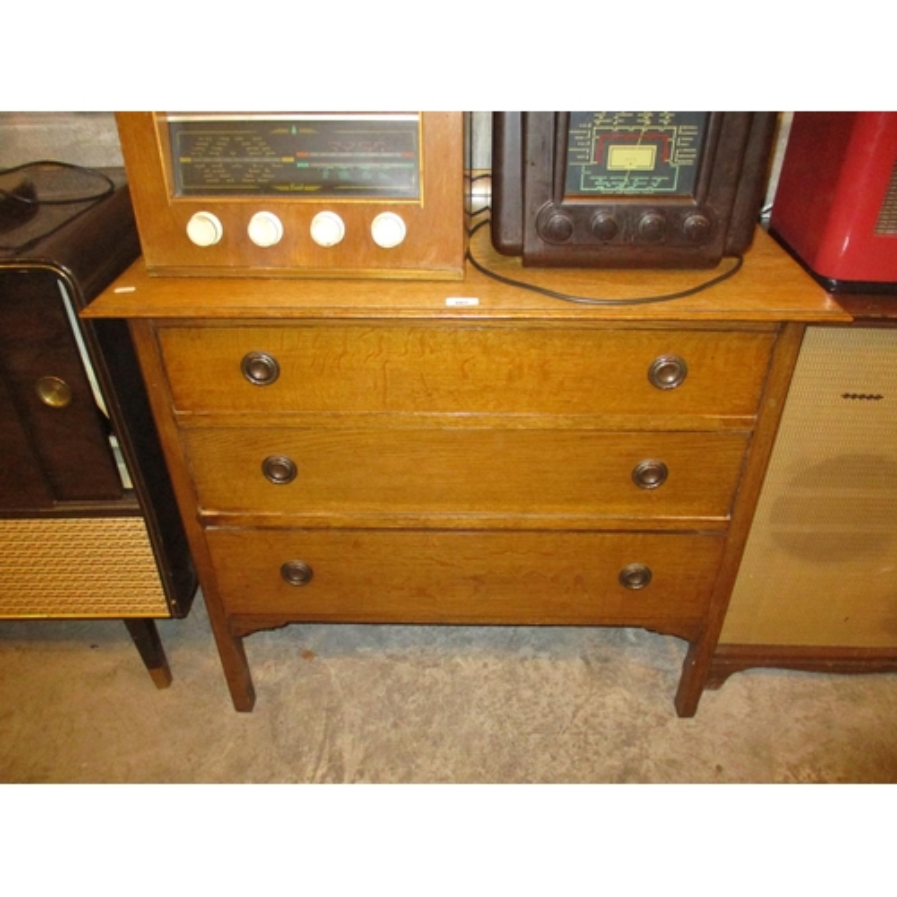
- the top drawer at [461, 372] depth value (m): 1.24
- the vintage radio at [300, 194] depth estimate (m): 1.19
- the top drawer at [461, 372] longest dimension (m): 0.76
- the vintage radio at [300, 194] size along longest axis (m): 0.40
